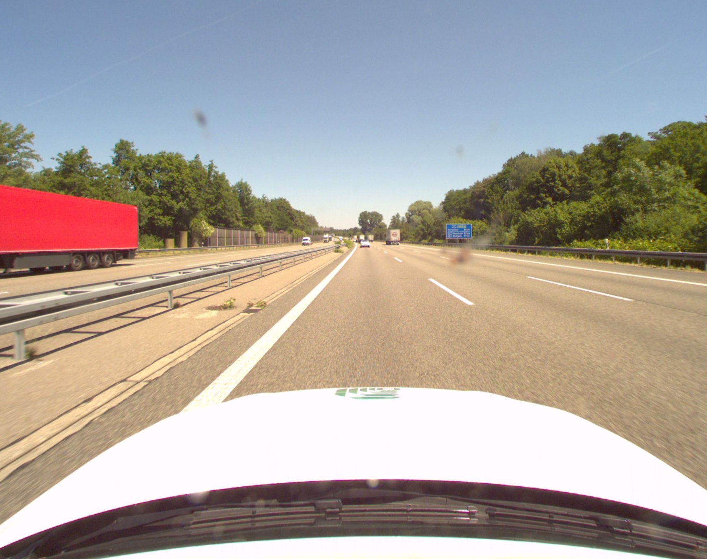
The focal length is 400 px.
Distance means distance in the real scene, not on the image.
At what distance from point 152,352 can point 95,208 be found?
2209 cm

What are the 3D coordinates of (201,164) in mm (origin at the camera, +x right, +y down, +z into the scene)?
(-24838, -18650, 64350)

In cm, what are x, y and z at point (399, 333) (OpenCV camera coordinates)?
(74, 83, 651)

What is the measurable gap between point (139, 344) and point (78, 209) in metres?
20.3

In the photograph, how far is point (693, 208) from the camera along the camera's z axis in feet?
84.4

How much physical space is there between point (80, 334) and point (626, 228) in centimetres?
2898

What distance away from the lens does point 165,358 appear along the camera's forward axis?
5535mm

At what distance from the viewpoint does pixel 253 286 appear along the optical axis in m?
13.5

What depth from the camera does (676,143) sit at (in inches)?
1605

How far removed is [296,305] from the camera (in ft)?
31.2

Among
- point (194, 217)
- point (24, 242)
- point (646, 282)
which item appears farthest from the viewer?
point (194, 217)

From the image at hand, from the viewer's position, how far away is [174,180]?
52683 millimetres

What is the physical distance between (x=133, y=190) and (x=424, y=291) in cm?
5230

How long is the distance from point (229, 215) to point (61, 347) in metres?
72.5

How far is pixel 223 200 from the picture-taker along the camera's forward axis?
228ft

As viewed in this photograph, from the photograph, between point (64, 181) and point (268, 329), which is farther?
point (64, 181)

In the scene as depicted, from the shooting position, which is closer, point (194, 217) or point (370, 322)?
point (370, 322)

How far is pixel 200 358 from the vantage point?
5.40 m

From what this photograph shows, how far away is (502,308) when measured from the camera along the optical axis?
8.46 metres

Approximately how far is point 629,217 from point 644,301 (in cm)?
2076

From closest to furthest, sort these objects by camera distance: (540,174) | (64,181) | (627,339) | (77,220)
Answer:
(627,339), (77,220), (64,181), (540,174)

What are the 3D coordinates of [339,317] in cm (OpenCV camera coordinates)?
(-27, 72, 793)

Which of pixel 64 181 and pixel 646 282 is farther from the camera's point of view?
pixel 64 181
